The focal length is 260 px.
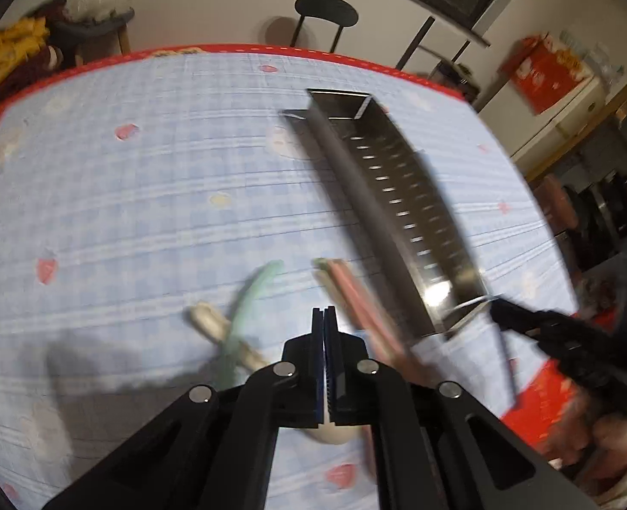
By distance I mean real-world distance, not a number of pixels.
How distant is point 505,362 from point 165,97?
1.697 feet

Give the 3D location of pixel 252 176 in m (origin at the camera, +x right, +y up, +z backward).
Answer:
(-0.056, 0.071, -0.229)

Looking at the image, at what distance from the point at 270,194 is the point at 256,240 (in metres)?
0.048

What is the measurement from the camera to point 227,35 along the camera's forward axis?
778mm

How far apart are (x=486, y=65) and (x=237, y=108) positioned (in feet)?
6.327

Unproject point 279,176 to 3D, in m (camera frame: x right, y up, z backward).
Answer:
(-0.032, 0.073, -0.238)

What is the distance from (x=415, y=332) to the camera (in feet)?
0.690

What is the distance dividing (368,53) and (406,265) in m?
1.386

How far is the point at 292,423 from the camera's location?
0.208 feet

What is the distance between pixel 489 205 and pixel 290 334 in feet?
1.199

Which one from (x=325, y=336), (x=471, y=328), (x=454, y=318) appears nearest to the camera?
(x=325, y=336)

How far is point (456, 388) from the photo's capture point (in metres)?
0.061

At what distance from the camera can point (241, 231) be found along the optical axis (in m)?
0.205

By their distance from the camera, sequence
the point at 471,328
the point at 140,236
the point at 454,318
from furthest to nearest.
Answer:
the point at 471,328 → the point at 454,318 → the point at 140,236

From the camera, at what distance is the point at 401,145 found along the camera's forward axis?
0.882 ft

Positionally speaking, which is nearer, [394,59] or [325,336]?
[325,336]

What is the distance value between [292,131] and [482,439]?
0.981ft

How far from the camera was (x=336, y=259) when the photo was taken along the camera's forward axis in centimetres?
21.5

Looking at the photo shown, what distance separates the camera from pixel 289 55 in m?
0.352

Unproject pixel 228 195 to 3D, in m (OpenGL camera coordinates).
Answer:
(-0.073, 0.051, -0.214)

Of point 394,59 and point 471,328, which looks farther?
point 394,59

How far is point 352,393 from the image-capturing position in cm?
6.8

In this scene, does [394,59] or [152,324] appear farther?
[394,59]
